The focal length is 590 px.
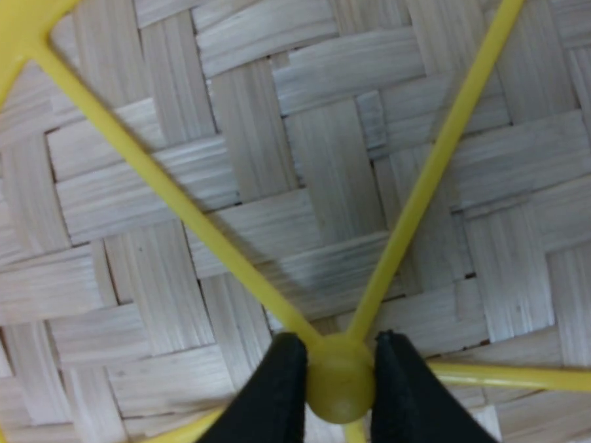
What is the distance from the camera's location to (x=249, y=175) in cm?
13.5

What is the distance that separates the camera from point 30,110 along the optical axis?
147mm

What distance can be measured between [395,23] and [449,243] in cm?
5.0

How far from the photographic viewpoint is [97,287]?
0.469ft

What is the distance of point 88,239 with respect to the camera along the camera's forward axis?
0.14m

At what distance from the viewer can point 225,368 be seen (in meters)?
0.13

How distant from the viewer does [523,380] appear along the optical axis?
0.426 feet

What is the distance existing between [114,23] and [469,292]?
10.2 cm

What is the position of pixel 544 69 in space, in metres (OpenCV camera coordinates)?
(0.055, -0.033, 0.128)

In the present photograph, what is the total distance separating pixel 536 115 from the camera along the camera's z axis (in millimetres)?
129

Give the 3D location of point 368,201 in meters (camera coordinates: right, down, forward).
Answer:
(0.016, -0.005, 0.132)

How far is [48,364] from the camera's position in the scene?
0.15 meters

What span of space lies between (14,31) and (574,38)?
0.13m

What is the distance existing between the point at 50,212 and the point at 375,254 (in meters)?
0.08

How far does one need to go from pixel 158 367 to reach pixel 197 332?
0.01 metres

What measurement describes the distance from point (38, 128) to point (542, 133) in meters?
0.12

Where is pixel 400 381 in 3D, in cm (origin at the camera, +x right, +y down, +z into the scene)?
(1.7, 2.6, 9.3)

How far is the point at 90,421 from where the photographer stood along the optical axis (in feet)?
0.48
